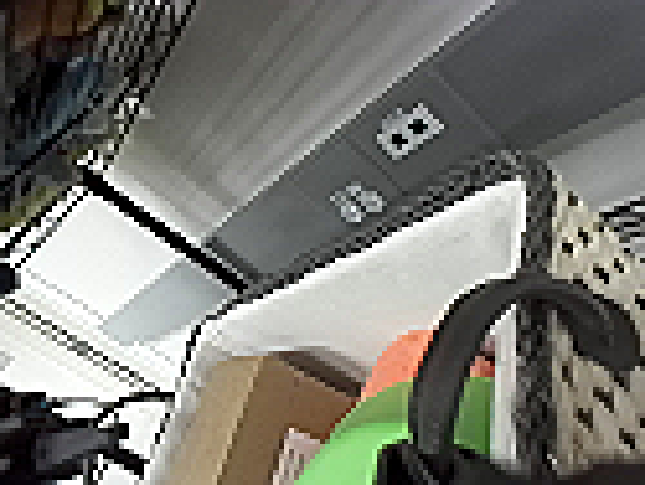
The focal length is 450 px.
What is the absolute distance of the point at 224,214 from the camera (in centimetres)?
77.7

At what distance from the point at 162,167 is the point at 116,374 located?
2284 millimetres

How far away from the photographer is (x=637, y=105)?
1.304 ft

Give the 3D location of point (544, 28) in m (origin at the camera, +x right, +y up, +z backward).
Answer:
(0.158, 0.152, -0.313)

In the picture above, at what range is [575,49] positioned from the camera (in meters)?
0.315

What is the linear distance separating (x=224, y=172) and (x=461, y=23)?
42.1cm

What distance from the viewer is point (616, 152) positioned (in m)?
0.434

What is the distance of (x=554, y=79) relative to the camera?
33.6cm

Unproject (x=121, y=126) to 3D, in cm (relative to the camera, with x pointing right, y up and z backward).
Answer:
(-27.2, 15.7, -62.5)

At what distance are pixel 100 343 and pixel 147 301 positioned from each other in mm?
1723

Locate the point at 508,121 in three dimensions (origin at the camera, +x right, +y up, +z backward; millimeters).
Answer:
(159, 104, -378)

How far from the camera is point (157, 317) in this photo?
121.5 centimetres

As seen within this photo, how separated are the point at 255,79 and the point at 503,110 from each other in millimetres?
292

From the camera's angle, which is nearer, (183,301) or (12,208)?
(12,208)

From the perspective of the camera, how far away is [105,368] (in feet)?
8.606

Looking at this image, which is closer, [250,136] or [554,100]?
[554,100]

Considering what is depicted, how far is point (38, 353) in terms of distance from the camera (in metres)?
2.511

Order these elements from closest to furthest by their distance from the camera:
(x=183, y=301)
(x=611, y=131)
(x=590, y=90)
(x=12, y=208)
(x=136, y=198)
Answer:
1. (x=590, y=90)
2. (x=611, y=131)
3. (x=12, y=208)
4. (x=136, y=198)
5. (x=183, y=301)

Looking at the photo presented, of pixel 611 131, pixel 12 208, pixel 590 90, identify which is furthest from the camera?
pixel 12 208

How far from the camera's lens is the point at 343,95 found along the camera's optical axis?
49.4cm

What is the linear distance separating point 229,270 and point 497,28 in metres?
0.613

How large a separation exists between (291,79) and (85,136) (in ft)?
0.786

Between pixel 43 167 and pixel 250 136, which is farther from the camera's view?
pixel 250 136
